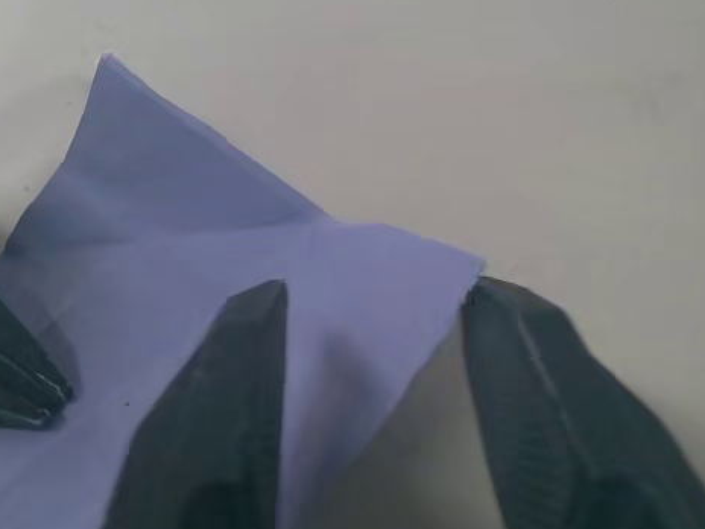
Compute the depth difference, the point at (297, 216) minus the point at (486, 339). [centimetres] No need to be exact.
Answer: 6 cm
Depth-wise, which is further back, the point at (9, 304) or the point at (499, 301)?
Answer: The point at (9, 304)
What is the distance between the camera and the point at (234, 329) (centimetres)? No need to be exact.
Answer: 8 cm
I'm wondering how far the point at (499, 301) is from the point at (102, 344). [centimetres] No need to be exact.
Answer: 10 cm
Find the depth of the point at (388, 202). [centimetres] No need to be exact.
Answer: 15 cm
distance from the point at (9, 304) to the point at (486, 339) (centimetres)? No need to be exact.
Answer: 13 cm
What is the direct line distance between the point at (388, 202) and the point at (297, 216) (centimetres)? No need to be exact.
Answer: 2 cm
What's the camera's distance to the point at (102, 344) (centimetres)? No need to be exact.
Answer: 14 cm
